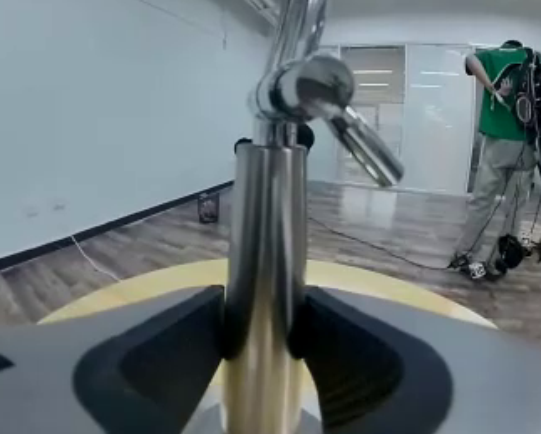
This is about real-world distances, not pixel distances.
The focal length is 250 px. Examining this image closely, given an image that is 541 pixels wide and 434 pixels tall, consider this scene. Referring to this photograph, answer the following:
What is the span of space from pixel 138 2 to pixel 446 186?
485.1 centimetres

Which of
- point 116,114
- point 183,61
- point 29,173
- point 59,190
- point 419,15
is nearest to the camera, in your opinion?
point 29,173

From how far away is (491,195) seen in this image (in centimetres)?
142.6

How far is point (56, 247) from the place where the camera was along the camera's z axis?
1694 millimetres

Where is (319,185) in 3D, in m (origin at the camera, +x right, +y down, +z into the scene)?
(0.829, -0.526, 4.235)

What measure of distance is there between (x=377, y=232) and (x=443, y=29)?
136.39 inches

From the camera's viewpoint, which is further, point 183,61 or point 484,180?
point 183,61

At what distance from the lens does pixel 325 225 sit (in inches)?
99.25

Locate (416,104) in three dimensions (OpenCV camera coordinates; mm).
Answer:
(2364, -1699, 3459)

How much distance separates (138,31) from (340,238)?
2.716 meters

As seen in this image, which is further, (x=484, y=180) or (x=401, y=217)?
(x=401, y=217)

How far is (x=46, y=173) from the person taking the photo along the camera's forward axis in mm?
1489

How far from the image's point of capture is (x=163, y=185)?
2.656 m

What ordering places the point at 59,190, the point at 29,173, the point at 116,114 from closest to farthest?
the point at 29,173 < the point at 59,190 < the point at 116,114

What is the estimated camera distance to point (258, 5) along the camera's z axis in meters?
2.876

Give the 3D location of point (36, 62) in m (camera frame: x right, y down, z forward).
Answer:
(-1.658, -0.993, 1.141)

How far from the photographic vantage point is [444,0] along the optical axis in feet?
8.575

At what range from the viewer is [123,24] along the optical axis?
5.345 feet

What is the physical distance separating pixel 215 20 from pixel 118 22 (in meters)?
1.595

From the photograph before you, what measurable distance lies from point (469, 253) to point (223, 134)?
319.4cm

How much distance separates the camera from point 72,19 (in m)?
1.233

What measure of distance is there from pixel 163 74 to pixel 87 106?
93.3 centimetres

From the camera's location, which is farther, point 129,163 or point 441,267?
point 129,163
